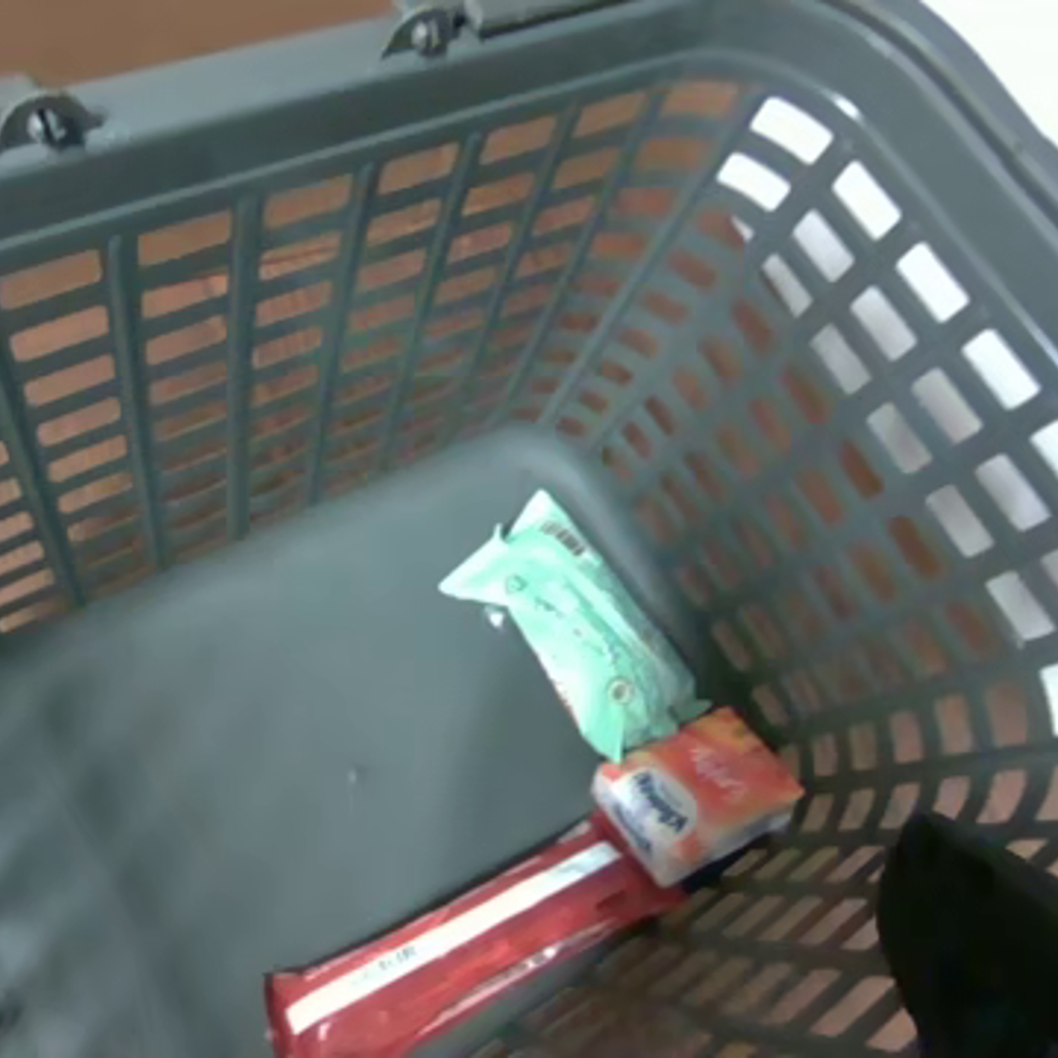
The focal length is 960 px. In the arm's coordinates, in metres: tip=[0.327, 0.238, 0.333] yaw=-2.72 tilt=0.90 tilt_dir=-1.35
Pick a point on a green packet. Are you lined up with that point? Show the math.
Green packet: pixel (536, 571)
Where the gripper would land, going straight down: (217, 932)
Gap right in the image ≈ 0.124 m
Gap up in the image ≈ 0.152 m
Image right, in the arm's axes = (cos(yaw), sin(yaw)) = (cos(-2.72), sin(-2.72)) = (-0.912, -0.409)
Image up, in the arm's axes = (-sin(yaw), cos(yaw)) = (0.409, -0.912)
Move = gap right · image right + gap up · image up = 0.124 · (-0.912, -0.409) + 0.152 · (0.409, -0.912) = (-0.051, -0.189) m
New position = tip + move = (0.327, 0.238) + (-0.051, -0.189) = (0.276, 0.049) m
Distance to move = √((-0.051)² + (-0.189)²) = 0.196 m
Lined up (within 0.02 m)? 0.196 ≥ 0.02, so no
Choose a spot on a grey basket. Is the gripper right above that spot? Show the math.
Grey basket: pixel (665, 254)
Where the gripper would land, going straight down: (217, 932)
Gap right in the image ≈ 0.135 m
Gap up in the image ≈ 0.238 m
Image right, in the arm's axes = (cos(yaw), sin(yaw)) = (cos(-2.72), sin(-2.72)) = (-0.912, -0.409)
Image up, in the arm's axes = (-sin(yaw), cos(yaw)) = (0.409, -0.912)
Move = gap right · image right + gap up · image up = 0.135 · (-0.912, -0.409) + 0.238 · (0.409, -0.912) = (-0.026, -0.272) m
New position = tip + move = (0.327, 0.238) + (-0.026, -0.272) = (0.301, -0.034) m
Distance to move = √((-0.026)² + (-0.272)²) = 0.273 m
Lined up (within 0.02 m)? 0.273 ≥ 0.02, so no
